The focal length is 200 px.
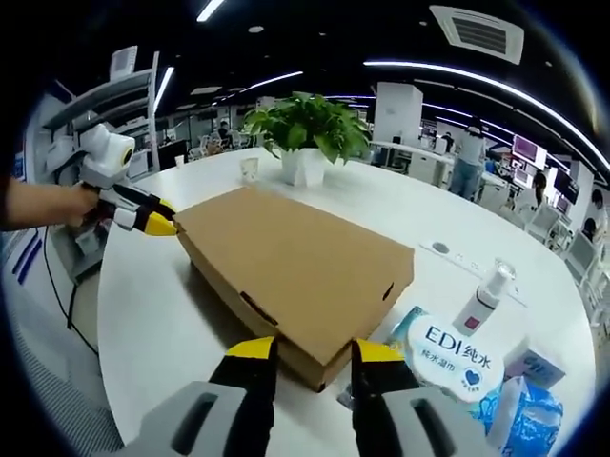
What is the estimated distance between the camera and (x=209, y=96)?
4.397 meters

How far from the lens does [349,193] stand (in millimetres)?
592

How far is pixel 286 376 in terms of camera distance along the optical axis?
16.7cm

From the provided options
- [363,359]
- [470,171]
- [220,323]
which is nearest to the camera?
[363,359]

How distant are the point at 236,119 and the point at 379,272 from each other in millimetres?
7065

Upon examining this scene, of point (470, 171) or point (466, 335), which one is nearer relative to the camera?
point (466, 335)

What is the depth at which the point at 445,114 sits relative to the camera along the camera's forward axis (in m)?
4.091

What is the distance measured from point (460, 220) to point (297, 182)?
1.757ft

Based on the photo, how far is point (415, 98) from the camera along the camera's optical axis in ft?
12.036

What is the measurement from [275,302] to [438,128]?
22.784ft

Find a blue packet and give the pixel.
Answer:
[529,414]

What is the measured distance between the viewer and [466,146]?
167.1cm

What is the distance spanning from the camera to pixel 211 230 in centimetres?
20.1

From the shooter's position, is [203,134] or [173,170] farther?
[203,134]

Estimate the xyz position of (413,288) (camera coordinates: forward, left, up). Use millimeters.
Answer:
(273, -150, -62)

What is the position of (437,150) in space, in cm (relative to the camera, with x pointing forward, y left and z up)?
(395.7, -313.6, 243.1)

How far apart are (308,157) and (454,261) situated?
0.477m

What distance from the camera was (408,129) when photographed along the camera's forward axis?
4.093 meters
